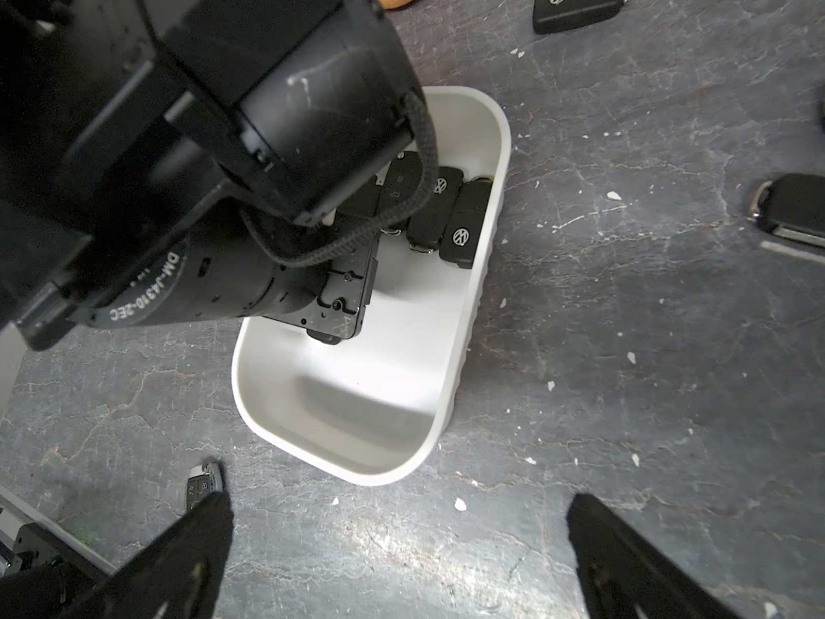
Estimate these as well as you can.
Is the black car key located at (806,200) on the left or right of the gripper as seen in the photo? Return JSON.
Answer: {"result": "right"}
Robot, how far forward along the gripper's axis is the black car key located at (806,200) from your fingertips? Give it in centimetres. Return JSON.
Answer: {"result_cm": 13.7}
